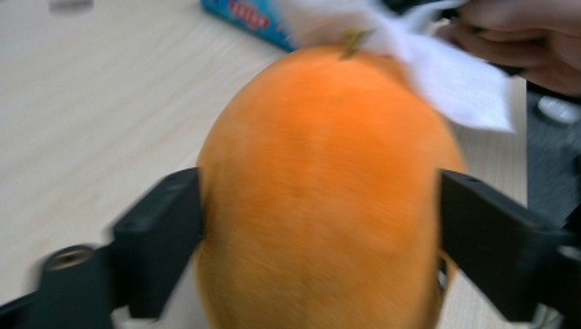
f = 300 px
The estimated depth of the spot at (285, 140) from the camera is 0.08m.
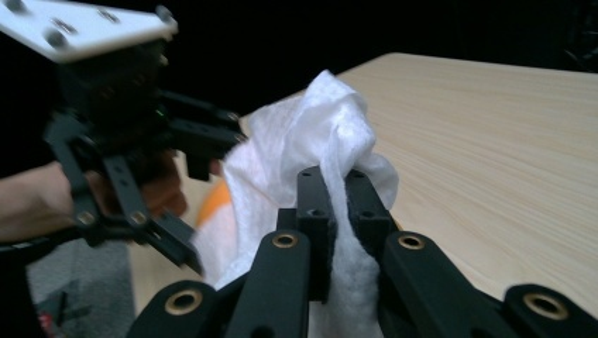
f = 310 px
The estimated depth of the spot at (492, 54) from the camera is 1.39m.
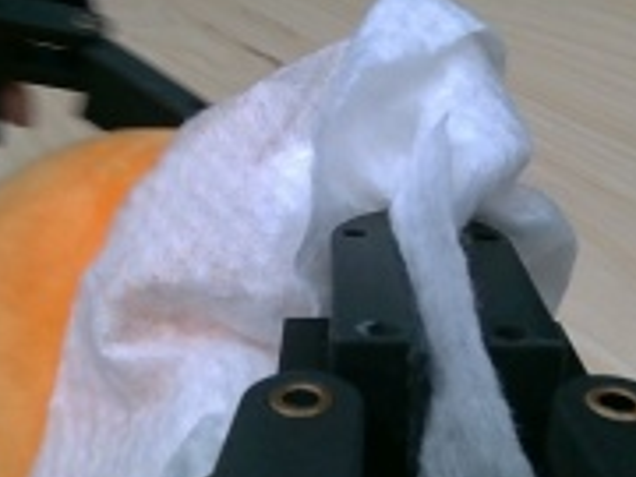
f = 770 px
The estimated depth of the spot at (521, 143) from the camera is 0.10m.
